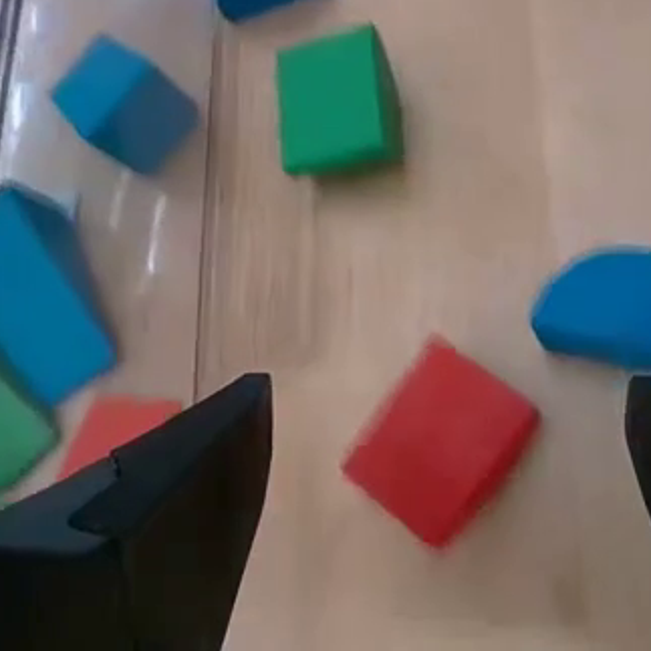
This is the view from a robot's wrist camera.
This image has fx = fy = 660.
From the viewpoint of someone looking out from the camera, is the red cube near (436,440) on their right or left?
Answer: right
Suppose someone mistakenly exchanged the positions of the green cube near (335,103) and the blue half-round. Would the blue half-round end up on the left or right of the green cube near (335,103) from this camera's view?
Answer: left
If an object at the centre and the blue half-round were listed from left to right, would the blue half-round be listed after or before the centre object?
Answer: after
After turning the image a quarter turn counterclockwise, would the red cube near (436,440) sit below or above the green cube near (335,103)?
Answer: above
